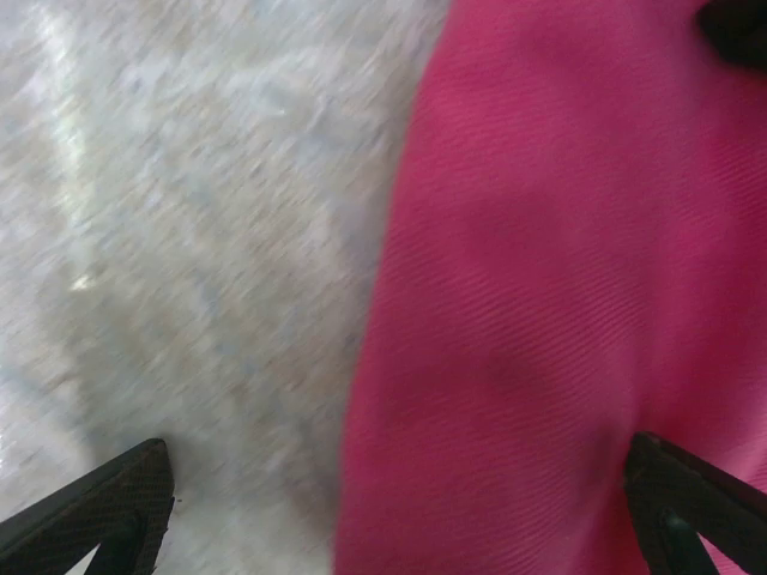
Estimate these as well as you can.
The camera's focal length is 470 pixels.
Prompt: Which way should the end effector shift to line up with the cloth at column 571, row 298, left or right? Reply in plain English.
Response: Right for the cloth.

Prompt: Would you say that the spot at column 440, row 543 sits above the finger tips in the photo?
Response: No.

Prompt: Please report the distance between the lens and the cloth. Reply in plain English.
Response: It's 3.6 in away.

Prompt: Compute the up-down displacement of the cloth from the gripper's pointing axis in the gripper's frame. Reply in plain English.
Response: Shift 1.2 in up to line up.

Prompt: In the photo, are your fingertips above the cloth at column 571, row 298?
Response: No.

